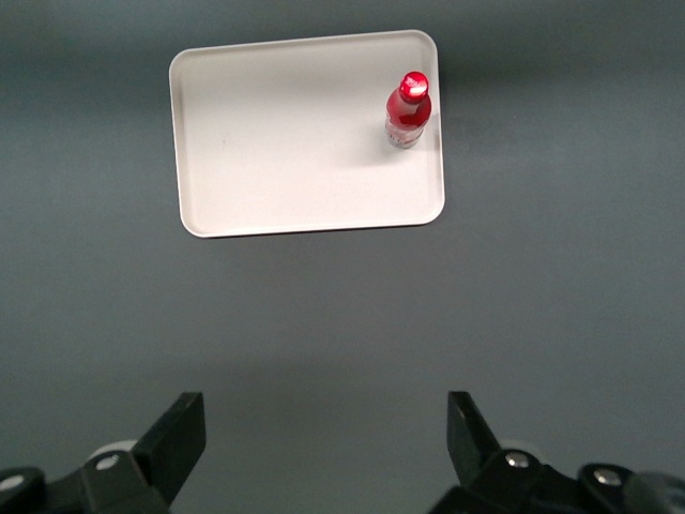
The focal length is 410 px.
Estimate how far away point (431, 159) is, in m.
0.57
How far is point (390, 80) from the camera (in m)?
0.57
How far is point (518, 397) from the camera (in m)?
0.59
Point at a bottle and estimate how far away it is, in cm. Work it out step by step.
Pixel: (408, 107)
Endpoints: (386, 108), (430, 110)
Apparent size = sqrt((430 - 386)^2 + (110 - 108)^2) = 44 px
Actual size: about 4.7 cm
Depth = focal length * actual size / apparent size = 410 * 4.7 / 44 = 43.8 cm
